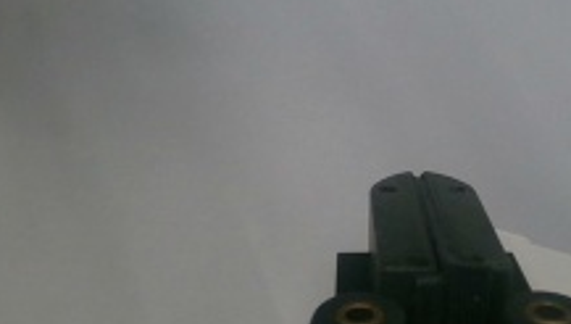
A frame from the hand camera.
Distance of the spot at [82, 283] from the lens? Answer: 8.1 inches
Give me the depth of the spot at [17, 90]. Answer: 10.1 inches
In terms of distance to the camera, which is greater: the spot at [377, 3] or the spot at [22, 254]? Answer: the spot at [377, 3]
